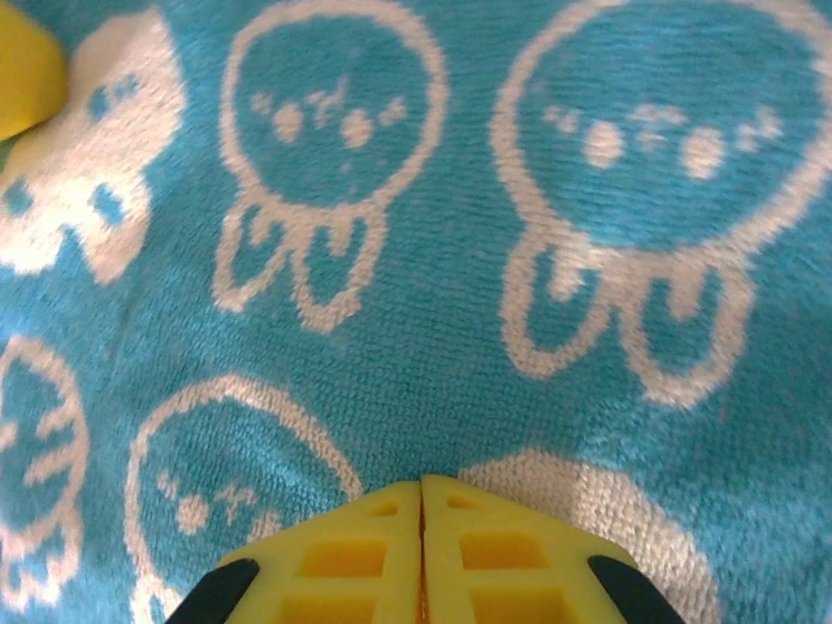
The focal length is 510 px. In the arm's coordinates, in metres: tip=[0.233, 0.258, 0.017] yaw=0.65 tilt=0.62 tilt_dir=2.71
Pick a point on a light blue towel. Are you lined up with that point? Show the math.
Light blue towel: pixel (333, 250)
Spot straight below the gripper: (423, 504)
Gap right in the image ~ -0.016 m
Gap up in the image ~ 0.048 m
Image right, in the arm's axes = (cos(yaw), sin(yaw)) = (cos(0.65), sin(0.65)) = (0.796, 0.605)
Image up, in the arm's axes = (-sin(yaw), cos(yaw)) = (-0.605, 0.796)
Move = gap right * image right + gap up * image up = -0.016 * (0.796, 0.605) + 0.048 * (-0.605, 0.796) = (-0.042, 0.029) m
New position = tip + move = (0.233, 0.258) + (-0.042, 0.029) = (0.191, 0.287) m
Length of the move = sqrt((-0.042)**2 + 0.029**2) = 0.051 m
Lined up (within 0.02 m)? 0.051 >= 0.02, so no
